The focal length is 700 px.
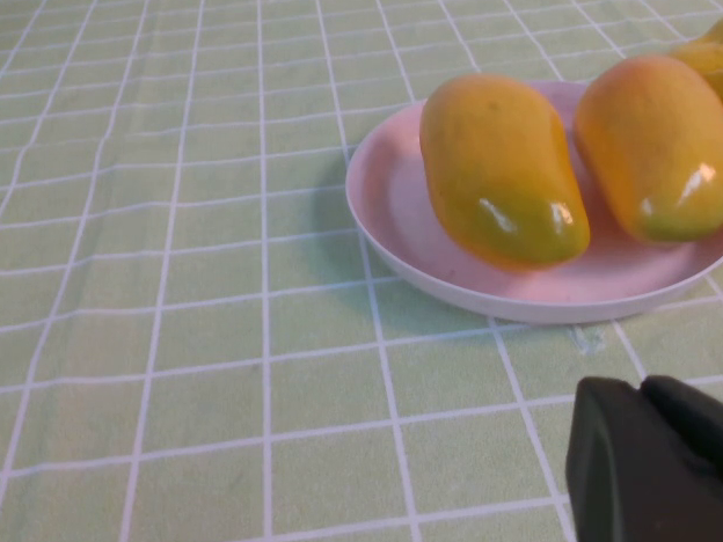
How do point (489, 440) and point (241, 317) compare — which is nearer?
point (489, 440)

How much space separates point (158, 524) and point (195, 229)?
6.57 inches

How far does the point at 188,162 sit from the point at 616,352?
0.264m

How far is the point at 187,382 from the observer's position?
0.288 metres

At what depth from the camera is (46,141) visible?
0.449m

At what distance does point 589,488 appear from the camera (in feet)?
0.270

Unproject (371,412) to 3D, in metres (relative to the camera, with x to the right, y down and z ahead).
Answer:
(0.004, 0.055, 0.269)

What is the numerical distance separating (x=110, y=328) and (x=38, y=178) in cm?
15.0

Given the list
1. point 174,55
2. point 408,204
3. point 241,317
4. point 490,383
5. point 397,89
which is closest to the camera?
point 490,383

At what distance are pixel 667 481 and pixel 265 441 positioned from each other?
0.202 m

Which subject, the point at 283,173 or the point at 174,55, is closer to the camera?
the point at 283,173

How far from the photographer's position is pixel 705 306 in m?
0.297

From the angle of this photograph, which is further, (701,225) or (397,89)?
(397,89)

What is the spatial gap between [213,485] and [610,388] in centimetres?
18.1

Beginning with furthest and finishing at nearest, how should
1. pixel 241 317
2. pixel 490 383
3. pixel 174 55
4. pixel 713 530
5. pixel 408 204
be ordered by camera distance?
pixel 174 55
pixel 408 204
pixel 241 317
pixel 490 383
pixel 713 530

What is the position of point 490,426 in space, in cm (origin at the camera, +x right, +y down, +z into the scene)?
(4.8, 5.8, 26.0)

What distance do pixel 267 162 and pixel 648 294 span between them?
0.226 meters

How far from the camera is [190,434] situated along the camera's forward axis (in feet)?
0.879

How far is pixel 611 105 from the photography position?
0.324 metres

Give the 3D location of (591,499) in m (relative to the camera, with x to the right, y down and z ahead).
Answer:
(0.025, 0.025, 0.077)

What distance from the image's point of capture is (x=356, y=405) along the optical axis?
0.891ft

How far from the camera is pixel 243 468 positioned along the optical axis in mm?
255

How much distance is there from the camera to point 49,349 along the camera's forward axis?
0.309 m
